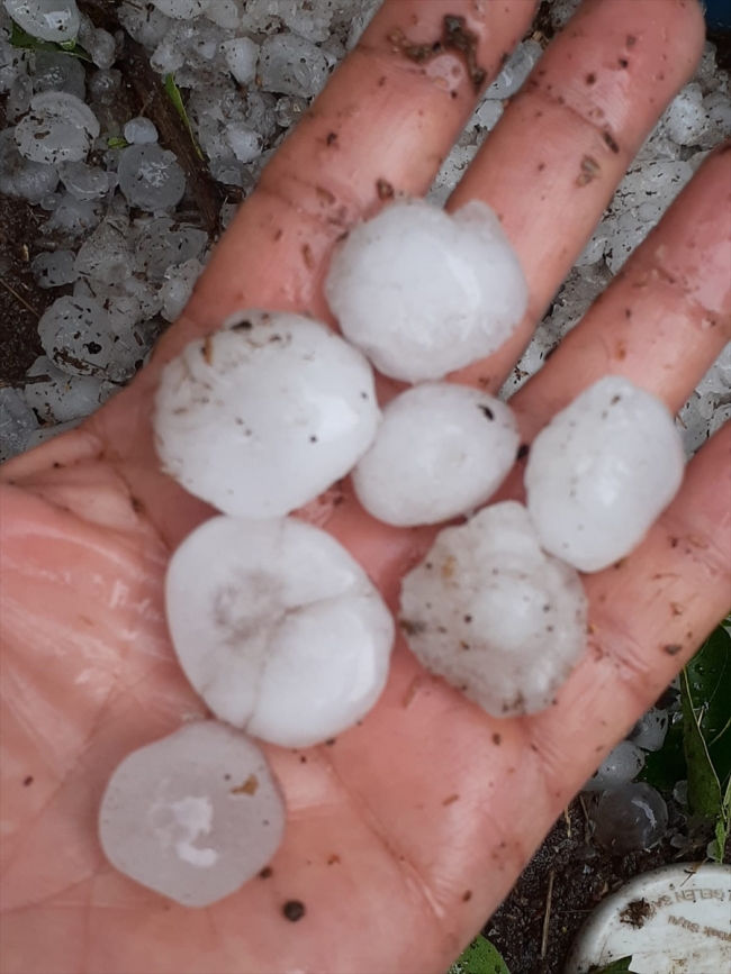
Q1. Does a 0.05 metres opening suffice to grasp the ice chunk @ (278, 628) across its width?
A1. Yes

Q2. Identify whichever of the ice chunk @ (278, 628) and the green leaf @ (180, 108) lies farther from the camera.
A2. The green leaf.

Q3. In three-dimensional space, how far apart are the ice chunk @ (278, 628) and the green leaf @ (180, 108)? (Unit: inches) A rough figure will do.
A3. About 5 inches.

